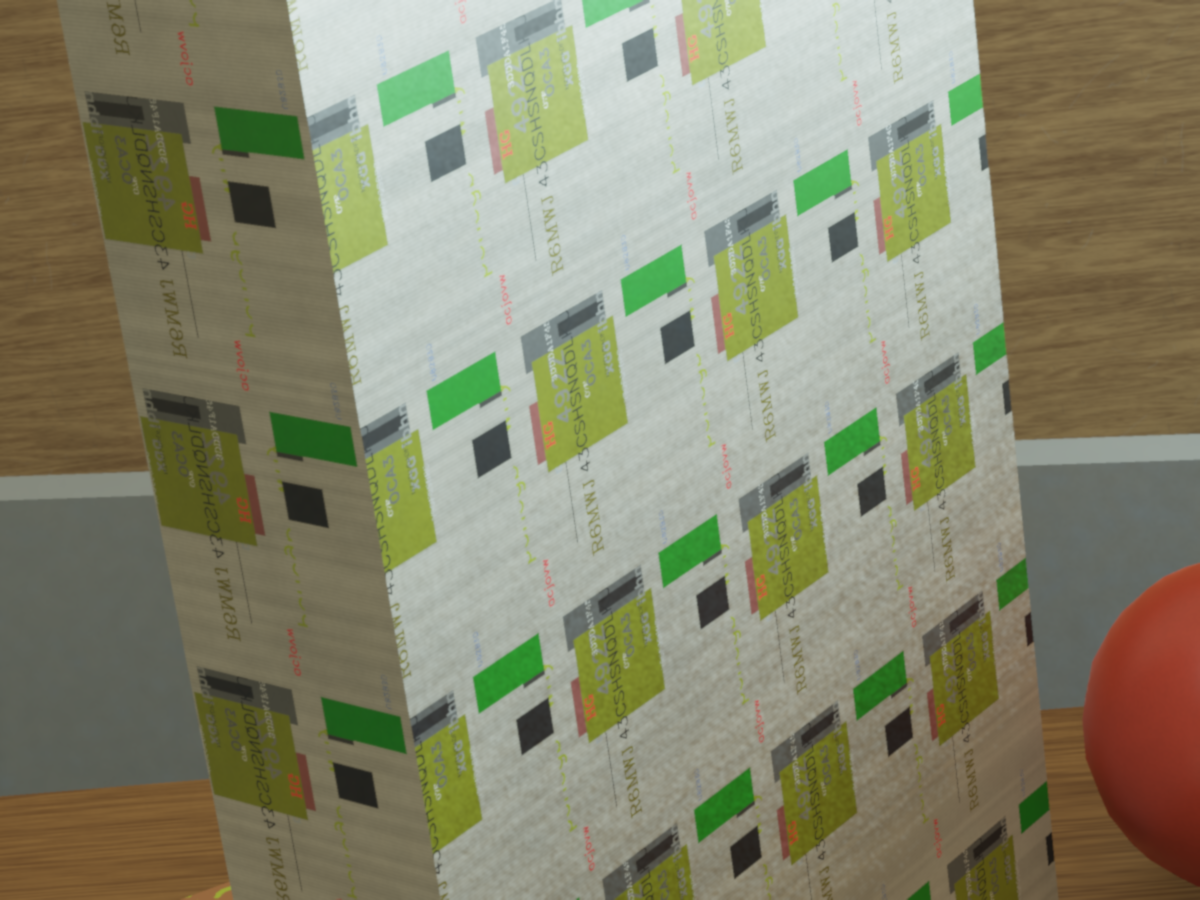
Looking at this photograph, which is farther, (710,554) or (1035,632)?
(1035,632)

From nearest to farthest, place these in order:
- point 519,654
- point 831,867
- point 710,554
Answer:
point 519,654 → point 710,554 → point 831,867

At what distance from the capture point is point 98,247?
10.445 feet

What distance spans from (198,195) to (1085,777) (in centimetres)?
34.3

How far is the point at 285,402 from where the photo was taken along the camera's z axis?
0.610 metres

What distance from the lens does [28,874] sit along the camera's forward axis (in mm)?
892

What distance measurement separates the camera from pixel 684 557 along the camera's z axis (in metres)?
0.678

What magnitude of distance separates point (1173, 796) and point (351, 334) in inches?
10.26

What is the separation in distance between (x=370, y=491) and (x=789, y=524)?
0.408 ft

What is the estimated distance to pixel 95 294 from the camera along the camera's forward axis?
10.503 ft

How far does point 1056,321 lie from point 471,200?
2.576 meters

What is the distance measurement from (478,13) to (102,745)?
0.680 m

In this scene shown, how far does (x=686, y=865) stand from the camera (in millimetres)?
693

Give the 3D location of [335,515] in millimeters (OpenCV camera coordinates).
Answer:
(-45, 11, 613)

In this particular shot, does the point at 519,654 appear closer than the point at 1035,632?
Yes

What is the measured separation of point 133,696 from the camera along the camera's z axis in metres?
1.238

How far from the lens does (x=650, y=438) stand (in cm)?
66.4

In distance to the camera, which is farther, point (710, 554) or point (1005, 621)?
point (1005, 621)

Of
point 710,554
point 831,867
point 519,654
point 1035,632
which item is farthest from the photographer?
point 1035,632

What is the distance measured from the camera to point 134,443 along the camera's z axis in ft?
10.682

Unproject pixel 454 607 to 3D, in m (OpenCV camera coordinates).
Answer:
(-0.025, 0.027, 0.627)

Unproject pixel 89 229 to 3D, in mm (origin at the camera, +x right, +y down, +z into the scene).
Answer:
(-448, -193, 3178)

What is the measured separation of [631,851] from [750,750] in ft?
0.128
